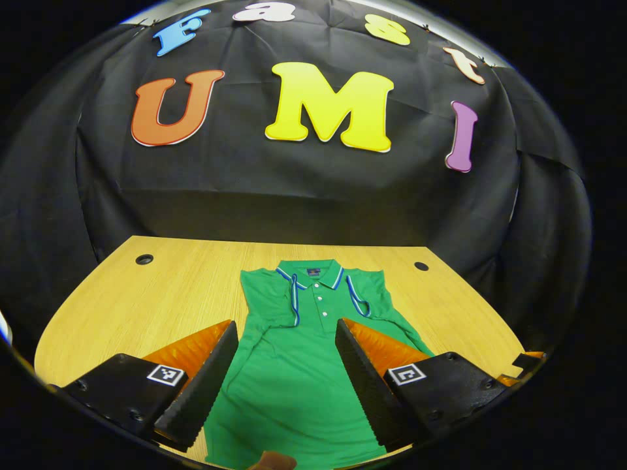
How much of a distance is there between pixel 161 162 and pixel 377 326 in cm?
70.6

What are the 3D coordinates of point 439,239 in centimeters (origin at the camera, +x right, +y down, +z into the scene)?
(47.9, 1.8, 69.0)

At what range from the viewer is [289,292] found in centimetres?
41.9

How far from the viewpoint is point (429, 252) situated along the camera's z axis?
2.277 feet

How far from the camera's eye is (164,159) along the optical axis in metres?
0.443

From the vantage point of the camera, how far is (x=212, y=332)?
4.42 inches

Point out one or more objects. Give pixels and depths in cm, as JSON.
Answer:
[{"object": "wooden table", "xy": [149, 294], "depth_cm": 32.0}, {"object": "green shirt", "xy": [292, 365], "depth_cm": 25.9}]

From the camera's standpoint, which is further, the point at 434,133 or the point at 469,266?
the point at 469,266

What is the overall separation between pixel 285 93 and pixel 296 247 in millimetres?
506

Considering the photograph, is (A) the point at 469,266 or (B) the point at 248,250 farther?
(A) the point at 469,266

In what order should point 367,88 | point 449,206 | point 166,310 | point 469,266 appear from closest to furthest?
point 166,310 → point 367,88 → point 449,206 → point 469,266

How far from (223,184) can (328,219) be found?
12.28 inches

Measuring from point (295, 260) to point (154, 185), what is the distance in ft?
1.591

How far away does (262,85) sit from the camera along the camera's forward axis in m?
0.419

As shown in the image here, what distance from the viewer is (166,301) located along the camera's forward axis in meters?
0.320

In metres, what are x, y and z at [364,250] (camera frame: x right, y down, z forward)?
(0.162, 0.054, 0.649)

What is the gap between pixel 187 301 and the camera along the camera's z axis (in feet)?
1.107

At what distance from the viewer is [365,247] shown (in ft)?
2.180
